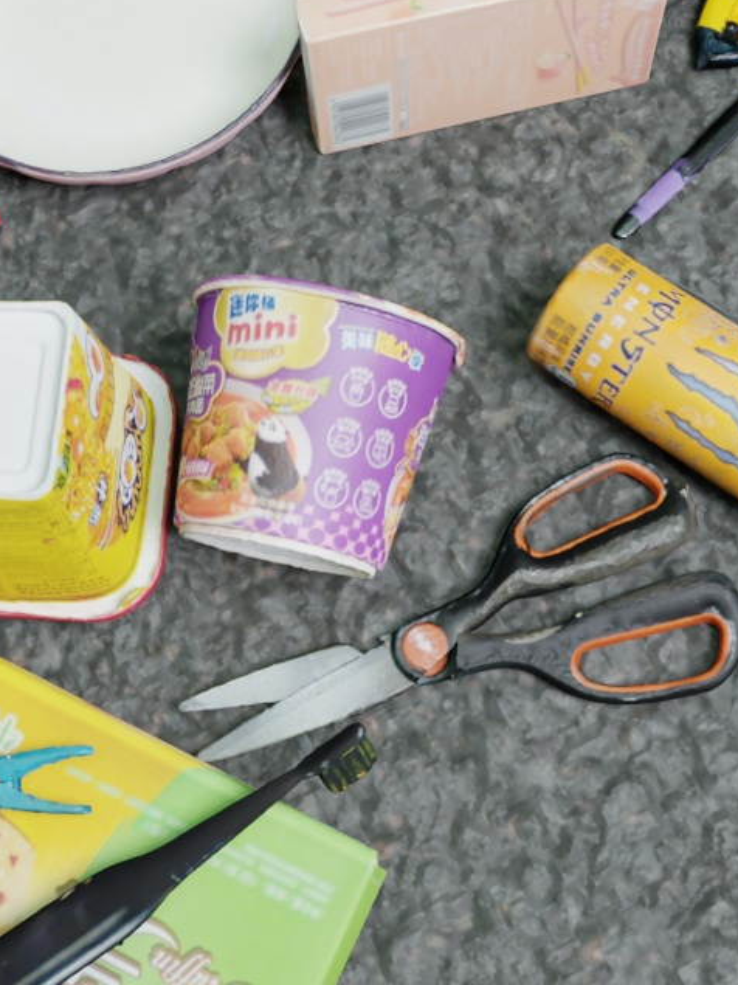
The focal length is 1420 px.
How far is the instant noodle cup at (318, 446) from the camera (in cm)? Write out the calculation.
Opposite edges: (338, 289), (275, 562)
Real size ≈ 11.1 cm
Apparent size = sqrt((338 - 275)^2 + (562 - 289)^2) = 280 px
Depth = focal length * real size / apparent size = 1420 * 11.1 / 280 = 56.3 cm
